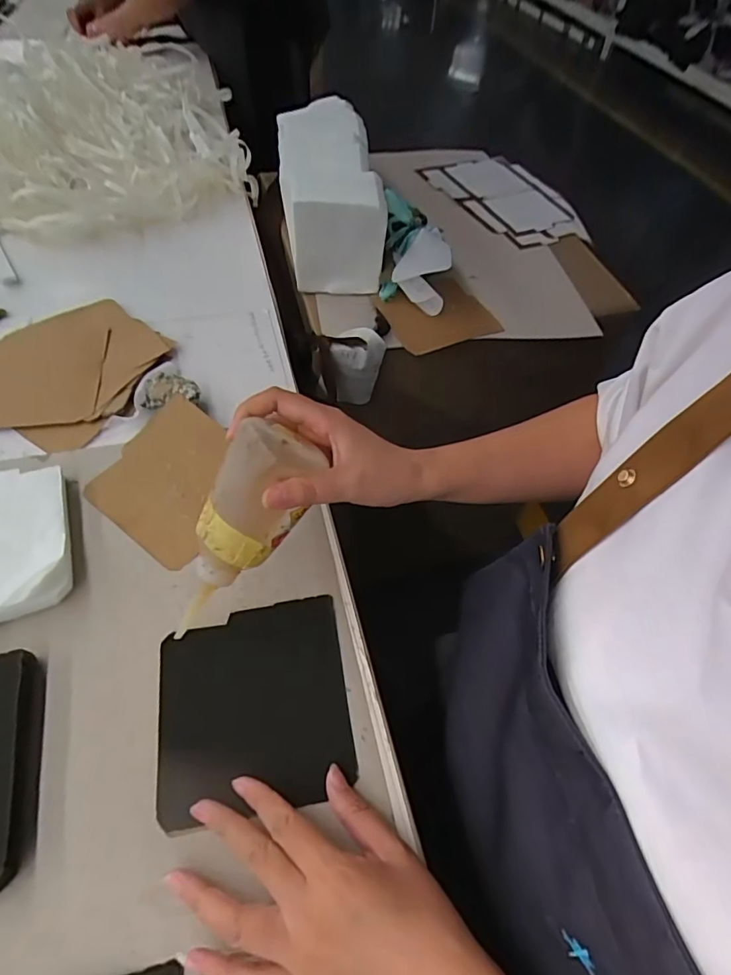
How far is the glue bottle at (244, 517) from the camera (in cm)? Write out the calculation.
Edge pixels: (286, 426), (175, 638)
True size ≈ 16.4 cm
Size in the image = √((286 − 175)² + (638 − 426)²) = 239 px
Focal length ≈ 510 px
Distance = focal length × true size ÷ size in the image = 510 × 16.4 ÷ 239 = 35.0 cm
